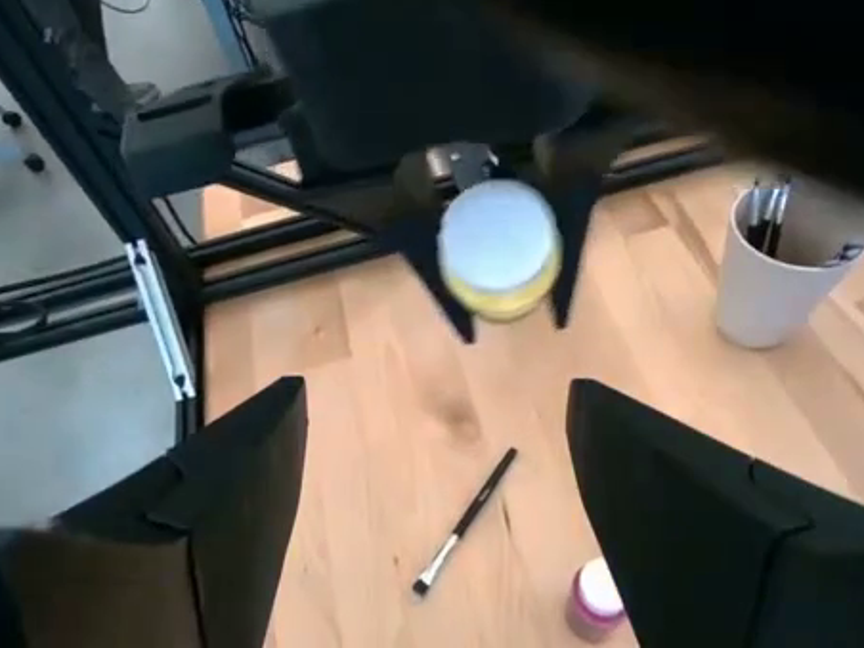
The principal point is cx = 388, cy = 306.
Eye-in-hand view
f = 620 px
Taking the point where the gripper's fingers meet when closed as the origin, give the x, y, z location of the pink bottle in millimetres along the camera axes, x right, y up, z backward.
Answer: (104, -151, -230)
